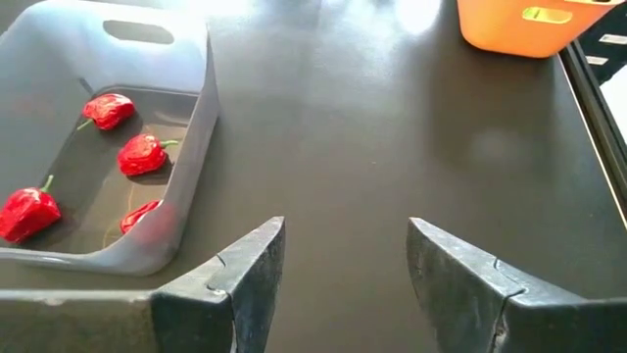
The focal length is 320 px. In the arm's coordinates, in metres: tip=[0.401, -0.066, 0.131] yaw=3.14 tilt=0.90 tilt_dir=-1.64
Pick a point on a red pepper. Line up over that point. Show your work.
Red pepper: at (29, 214)
Spot straight below the gripper: (317, 307)
Offset right in the image ≈ -0.202 m
Offset up in the image ≈ 0.055 m
Image right, in the arm's axes = (cos(yaw), sin(yaw)) = (cos(3.14), sin(3.14)) = (-1.000, 0.002)
Image up, in the arm's axes = (-sin(yaw), cos(yaw)) = (-0.002, -1.000)
Move = offset right × image right + offset up × image up = -0.202 × (-1.000, 0.002) + 0.055 × (-0.002, -1.000) = (0.202, -0.055) m
Goal = tip + move = (0.401, -0.066) + (0.202, -0.055) = (0.603, -0.121) m
Distance to move = √(0.202² + (-0.055)²) = 0.209 m
Already lined up (within 0.02 m)? 0.209 ≥ 0.02, so no
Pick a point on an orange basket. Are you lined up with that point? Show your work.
Orange basket: at (519, 27)
Spot straight below the gripper: (317, 307)
Offset right in the image ≈ 0.216 m
Offset up in the image ≈ 0.273 m
Image right, in the arm's axes = (cos(yaw), sin(yaw)) = (cos(3.14), sin(3.14)) = (-1.000, 0.002)
Image up, in the arm's axes = (-sin(yaw), cos(yaw)) = (-0.002, -1.000)
Move = offset right × image right + offset up × image up = 0.216 × (-1.000, 0.002) + 0.273 × (-0.002, -1.000) = (-0.217, -0.273) m
Goal = tip + move = (0.401, -0.066) + (-0.217, -0.273) = (0.184, -0.339) m
Distance to move = √((-0.217)² + (-0.273)²) = 0.349 m
Lined up (within 0.02 m)? 0.349 ≥ 0.02, so no
